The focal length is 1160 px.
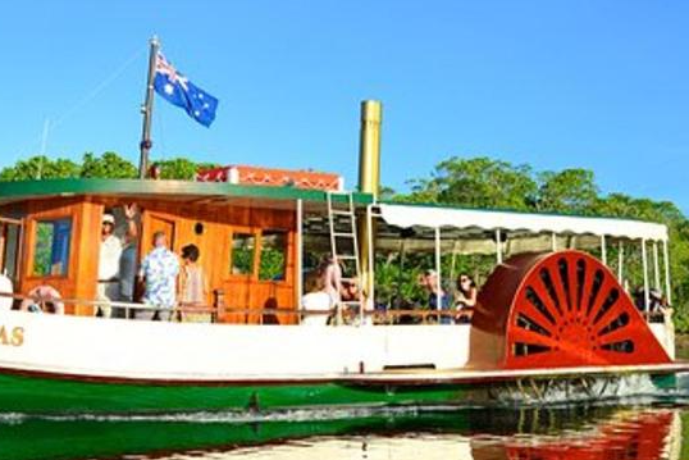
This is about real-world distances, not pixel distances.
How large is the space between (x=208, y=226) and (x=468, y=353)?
4.93 meters

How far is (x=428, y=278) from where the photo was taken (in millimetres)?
19962

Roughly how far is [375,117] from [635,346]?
5962 mm

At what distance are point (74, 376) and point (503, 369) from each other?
700 cm

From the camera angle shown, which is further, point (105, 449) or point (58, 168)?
point (58, 168)

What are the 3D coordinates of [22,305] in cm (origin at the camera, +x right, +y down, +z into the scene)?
(-440, 104, 1558)

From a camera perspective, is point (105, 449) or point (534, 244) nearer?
point (105, 449)

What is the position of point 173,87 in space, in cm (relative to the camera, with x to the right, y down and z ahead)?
(-264, -220, 1774)

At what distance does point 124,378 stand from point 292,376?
2.60 m

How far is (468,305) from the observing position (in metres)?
20.0

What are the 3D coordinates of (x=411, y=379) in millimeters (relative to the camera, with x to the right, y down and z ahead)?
(966, 2190, 17329)

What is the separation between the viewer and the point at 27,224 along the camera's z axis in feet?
53.4

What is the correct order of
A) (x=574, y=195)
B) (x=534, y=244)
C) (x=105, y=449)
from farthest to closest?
(x=574, y=195) → (x=534, y=244) → (x=105, y=449)

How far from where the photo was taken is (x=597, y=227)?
21107mm

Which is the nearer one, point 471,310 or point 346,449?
point 346,449

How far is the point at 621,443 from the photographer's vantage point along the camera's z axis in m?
15.4

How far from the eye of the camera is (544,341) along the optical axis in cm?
1919

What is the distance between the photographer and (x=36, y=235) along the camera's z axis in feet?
53.4

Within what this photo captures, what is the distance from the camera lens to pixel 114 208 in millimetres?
16274

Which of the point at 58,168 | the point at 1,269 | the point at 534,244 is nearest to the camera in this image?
the point at 1,269

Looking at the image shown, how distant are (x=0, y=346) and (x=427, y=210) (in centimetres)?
721

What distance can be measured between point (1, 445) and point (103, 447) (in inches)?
47.1

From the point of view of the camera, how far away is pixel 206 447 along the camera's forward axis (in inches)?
551
